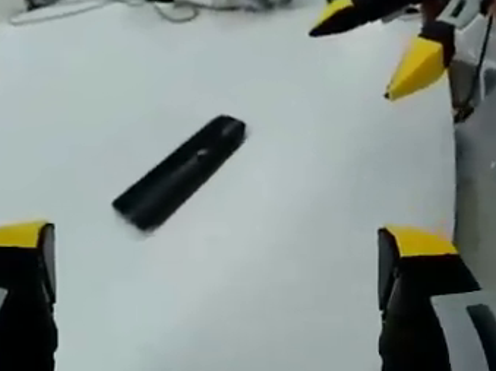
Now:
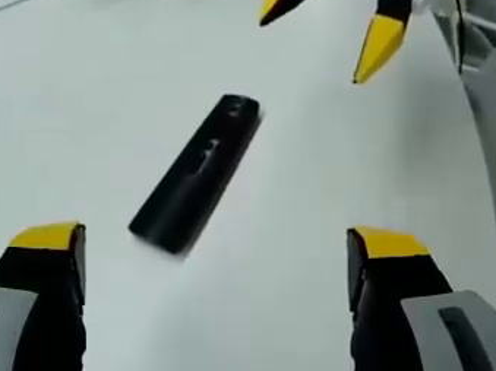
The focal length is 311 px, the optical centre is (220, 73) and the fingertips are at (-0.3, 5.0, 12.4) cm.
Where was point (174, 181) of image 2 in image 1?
[160, 175]
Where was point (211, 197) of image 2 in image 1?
[185, 192]
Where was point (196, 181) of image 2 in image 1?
[179, 178]
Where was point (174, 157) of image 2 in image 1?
[165, 157]
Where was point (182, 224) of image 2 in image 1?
[158, 208]
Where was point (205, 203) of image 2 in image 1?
[180, 196]
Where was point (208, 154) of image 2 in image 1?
[193, 159]
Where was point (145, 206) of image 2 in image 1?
[131, 189]
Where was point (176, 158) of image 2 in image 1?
[165, 158]
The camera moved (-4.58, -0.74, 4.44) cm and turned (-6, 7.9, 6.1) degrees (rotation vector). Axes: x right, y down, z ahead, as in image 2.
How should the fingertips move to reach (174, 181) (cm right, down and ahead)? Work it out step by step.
In image 1: (160, 175)
Lens distortion: small
Without the rotation = (160, 175) rotated by (6, -7.9, -6.1) degrees = (126, 151)
Parallax in x = 126 - 174 = -48 px
Pixels from centre = 126 - 220 = -94 px
Depth = (focal length × move right - pixels from centre × move ahead) / parallax = (311 × (-4.58) - (-94) × 4.44) / (-48) = (-1424.38 - (-417.36)) / (-48) = -1007.02 / (-48) = 21.0 cm
Right of the camera ≈ -3.2 cm
Down from the camera ≈ 7.7 cm
Offset = (right, down, depth) - fingertips = (-3.2, 7.7, 21.0) - (-0.3, 5.0, 12.4) = (-2.9, 2.7, 8.6) cm
Between the fingers? no
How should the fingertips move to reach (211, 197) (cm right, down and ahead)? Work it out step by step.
In image 1: (185, 192)
Lens distortion: small
Without the rotation = (185, 192) rotated by (6, -7.9, -6.1) degrees = (154, 163)
Parallax in x = 154 - 211 = -57 px
Pixels from centre = 154 - 220 = -66 px
Depth = (focal length × move right - pixels from centre × move ahead) / parallax = (311 × (-4.58) - (-66) × 4.44) / (-57) = (-1424.38 - (-293.04)) / (-57) = -1131.34 / (-57) = 19.8 cm
Right of the camera ≈ -0.6 cm
Down from the camera ≈ 8.4 cm
Offset = (right, down, depth) - fingertips = (-0.6, 8.4, 19.8) - (-0.3, 5.0, 12.4) = (-0.3, 3.4, 7.4) cm
Between the fingers? no
